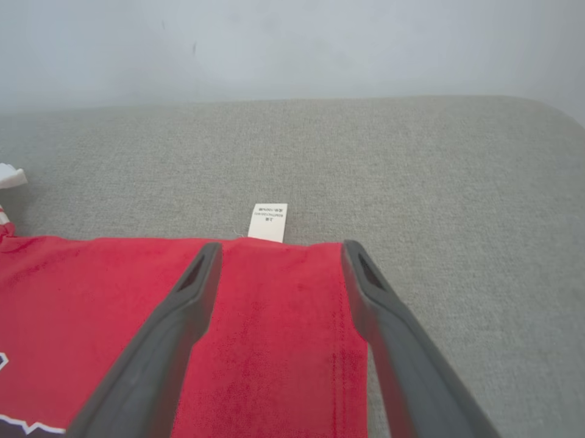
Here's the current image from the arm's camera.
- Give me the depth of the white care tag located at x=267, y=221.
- Approximately 0.23 metres.
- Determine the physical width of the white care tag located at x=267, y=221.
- Approximately 0.03 metres.
